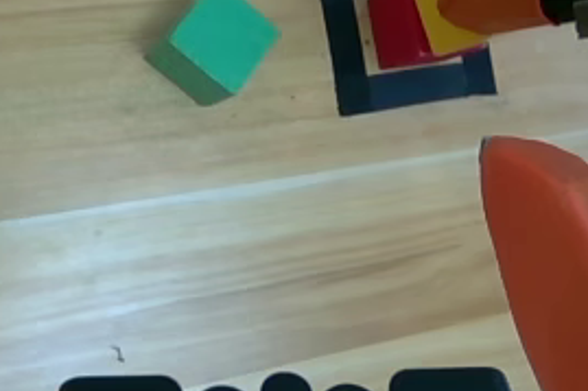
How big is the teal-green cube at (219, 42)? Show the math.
Real span ~ 5.2 cm
Opposite edges: (180, 87), (253, 5)
Apparent span = sqrt((253 - 180)**2 + (87 - 5)**2) = 110 px
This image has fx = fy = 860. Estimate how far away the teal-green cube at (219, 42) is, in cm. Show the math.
Distance = focal length * real span / apparent span = 860 * 5.2 / 110 = 40.7 cm
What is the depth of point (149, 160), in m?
0.417
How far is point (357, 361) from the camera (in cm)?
43.7
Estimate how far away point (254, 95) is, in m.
0.438
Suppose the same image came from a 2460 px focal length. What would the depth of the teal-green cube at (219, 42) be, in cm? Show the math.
Distance = focal length * real span / apparent span = 2460 * 5.2 / 110 = 116.3 cm
